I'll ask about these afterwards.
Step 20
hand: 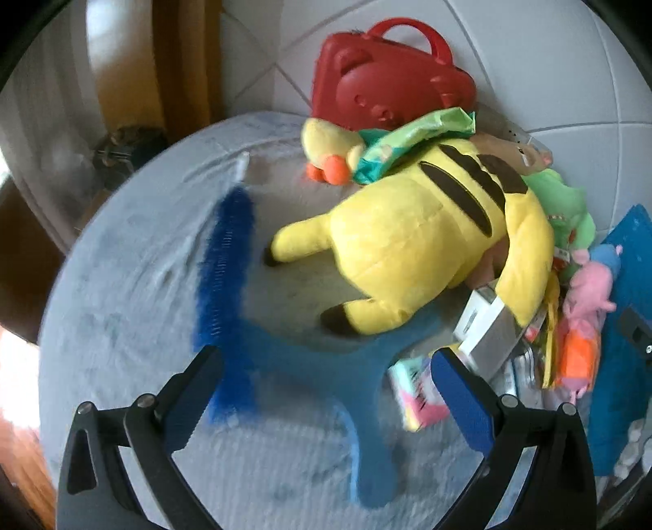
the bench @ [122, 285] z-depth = 25 cm.
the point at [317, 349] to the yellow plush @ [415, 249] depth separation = 5 cm.
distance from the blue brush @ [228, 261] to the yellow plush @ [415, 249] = 19 cm.
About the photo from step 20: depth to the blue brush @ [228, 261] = 26 cm.
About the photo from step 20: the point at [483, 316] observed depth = 22 cm.
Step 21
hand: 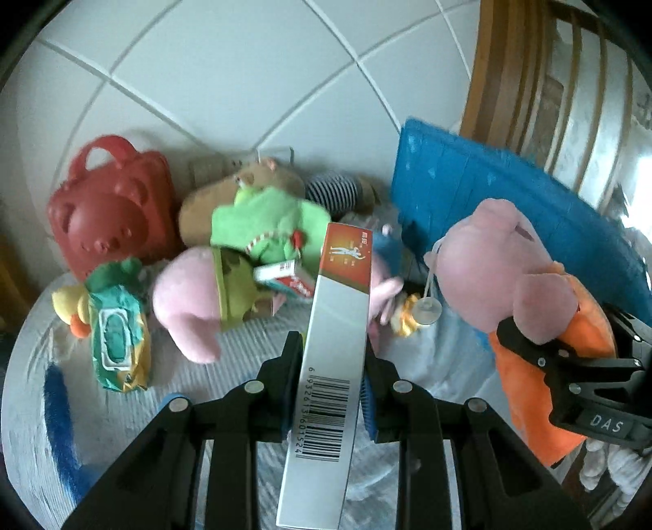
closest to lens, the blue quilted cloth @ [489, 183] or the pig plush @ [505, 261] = The pig plush.
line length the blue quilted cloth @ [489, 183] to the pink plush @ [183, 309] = 45 cm.
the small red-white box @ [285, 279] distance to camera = 34 cm.
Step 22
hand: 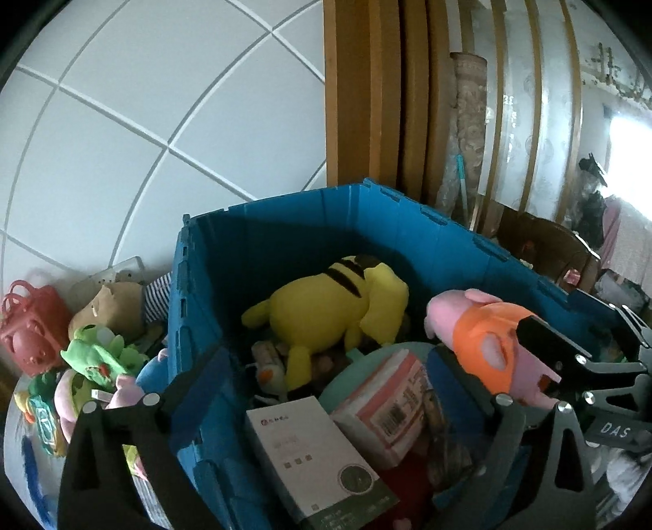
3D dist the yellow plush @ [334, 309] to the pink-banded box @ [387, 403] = 21 cm.
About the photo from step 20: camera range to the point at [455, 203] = 20 cm.
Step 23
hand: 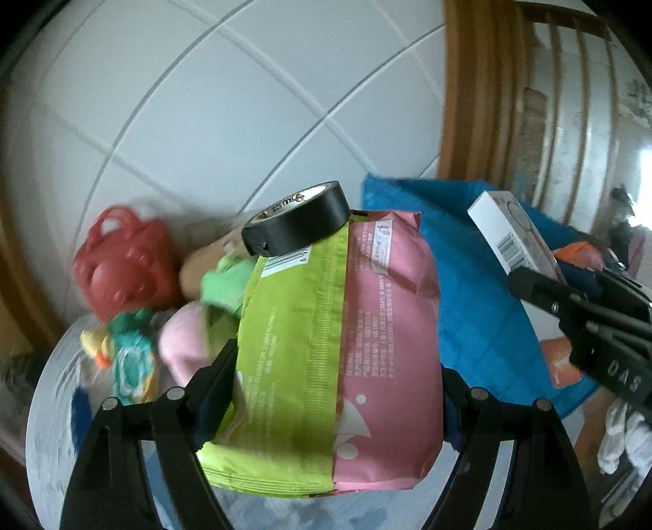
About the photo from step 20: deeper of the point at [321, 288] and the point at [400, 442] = The point at [321, 288].
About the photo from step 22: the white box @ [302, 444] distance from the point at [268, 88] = 74 cm.
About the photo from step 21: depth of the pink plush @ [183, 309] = 29 cm.
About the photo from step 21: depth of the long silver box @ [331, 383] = 8 cm.
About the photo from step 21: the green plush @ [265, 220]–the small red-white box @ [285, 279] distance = 9 cm.
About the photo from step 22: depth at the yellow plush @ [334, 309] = 39 cm.
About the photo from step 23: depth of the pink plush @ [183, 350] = 38 cm.
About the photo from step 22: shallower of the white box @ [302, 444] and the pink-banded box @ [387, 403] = The white box.
